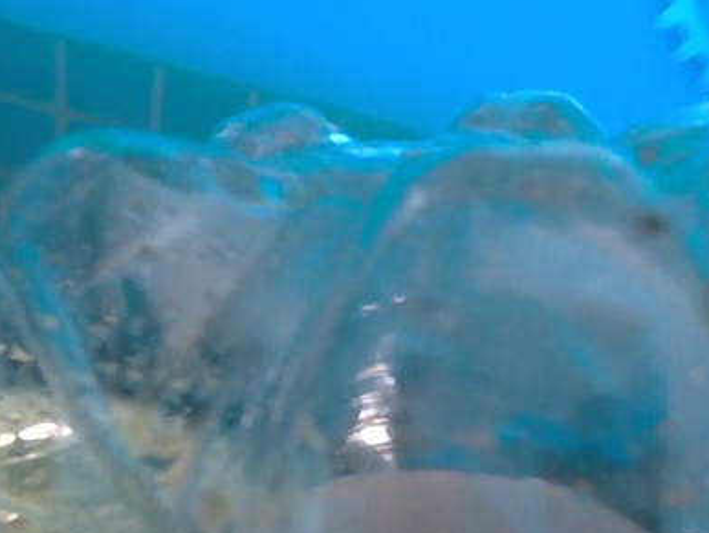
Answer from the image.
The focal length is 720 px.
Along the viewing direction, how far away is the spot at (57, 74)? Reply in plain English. 30.2 centimetres, roughly.
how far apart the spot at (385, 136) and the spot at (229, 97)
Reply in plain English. That's roughly 6.5 centimetres.
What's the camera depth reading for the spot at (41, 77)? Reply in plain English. About 30.3 centimetres from the camera.
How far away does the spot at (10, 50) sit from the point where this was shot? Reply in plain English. About 29.8 centimetres.
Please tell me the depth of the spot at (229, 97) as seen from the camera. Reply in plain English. That's 30.2 centimetres.
